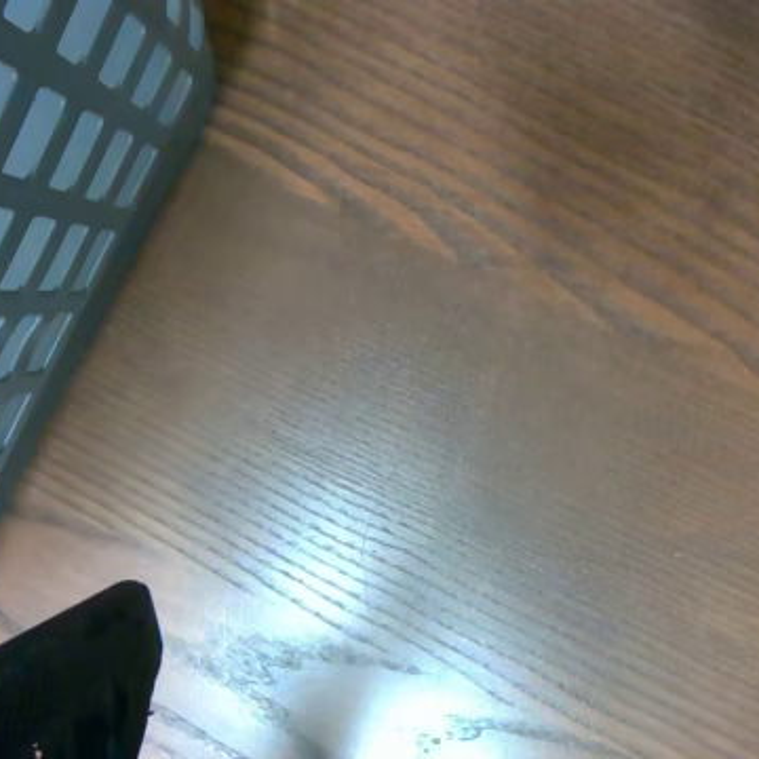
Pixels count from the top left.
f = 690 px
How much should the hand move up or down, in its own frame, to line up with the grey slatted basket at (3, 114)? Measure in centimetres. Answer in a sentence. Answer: It's 5.7 cm up.
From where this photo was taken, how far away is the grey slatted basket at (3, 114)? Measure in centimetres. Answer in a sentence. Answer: The depth is 17.7 cm.
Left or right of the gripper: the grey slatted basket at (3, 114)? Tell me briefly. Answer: Easy: left.
